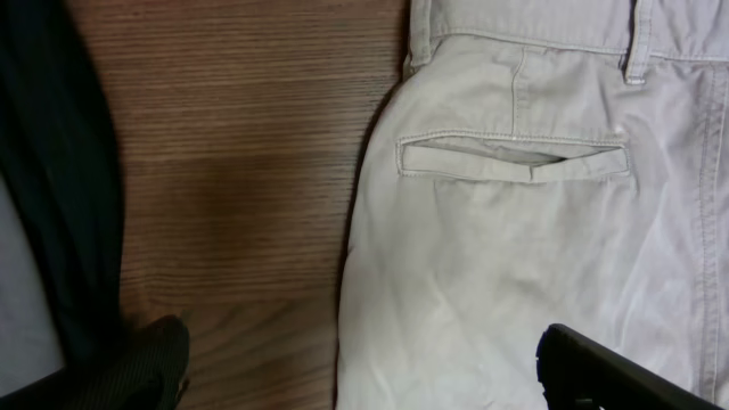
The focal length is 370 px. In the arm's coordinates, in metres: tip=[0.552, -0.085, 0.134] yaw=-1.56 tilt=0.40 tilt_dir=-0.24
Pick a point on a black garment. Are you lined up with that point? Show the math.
Black garment: pixel (59, 164)
Spot straight below the gripper: (342, 244)
Gap right in the picture ≈ -0.145 m
Gap up in the picture ≈ 0.048 m
Picture right, in the arm's axes = (cos(yaw), sin(yaw)) = (cos(-1.56), sin(-1.56)) = (0.011, -1.000)
Picture up, in the arm's axes = (-sin(yaw), cos(yaw)) = (1.000, 0.011)
Move = gap right * picture right + gap up * picture up = -0.145 * (0.011, -1.000) + 0.048 * (1.000, 0.011) = (0.046, 0.146) m
New position = tip + move = (0.552, -0.085) + (0.046, 0.146) = (0.598, 0.061) m
Distance to move = sqrt(0.046^2 + 0.146^2) = 0.153 m
Lined up (within 0.02 m)? 0.153 >= 0.02, so no
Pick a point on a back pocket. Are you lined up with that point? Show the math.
Back pocket: pixel (464, 155)
Spot straight below the gripper: (342, 244)
Gap right in the picture ≈ 0.074 m
Gap up in the picture ≈ 0.056 m
Picture right, in the arm's axes = (cos(yaw), sin(yaw)) = (cos(-1.56), sin(-1.56)) = (0.011, -1.000)
Picture up, in the arm's axes = (-sin(yaw), cos(yaw)) = (1.000, 0.011)
Move = gap right * picture right + gap up * picture up = 0.074 * (0.011, -1.000) + 0.056 * (1.000, 0.011) = (0.057, -0.073) m
New position = tip + move = (0.552, -0.085) + (0.057, -0.073) = (0.609, -0.158) m
Distance to move = sqrt(0.057^2 + (-0.073)^2) = 0.093 m
Lined up (within 0.02 m)? 0.093 >= 0.02, so no
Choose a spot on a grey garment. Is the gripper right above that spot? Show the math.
Grey garment: pixel (31, 357)
Spot straight below the gripper: (342, 244)
Gap right in the picture ≈ -0.158 m
Gap up in the picture ≈ -0.050 m
Picture right, in the arm's axes = (cos(yaw), sin(yaw)) = (cos(-1.56), sin(-1.56)) = (0.011, -1.000)
Picture up, in the arm's axes = (-sin(yaw), cos(yaw)) = (1.000, 0.011)
Move = gap right * picture right + gap up * picture up = -0.158 * (0.011, -1.000) + (-0.050) * (1.000, 0.011) = (-0.052, 0.157) m
New position = tip + move = (0.552, -0.085) + (-0.052, 0.157) = (0.500, 0.072) m
Distance to move = sqrt((-0.052)^2 + 0.157^2) = 0.165 m
Lined up (within 0.02 m)? 0.165 >= 0.02, so no
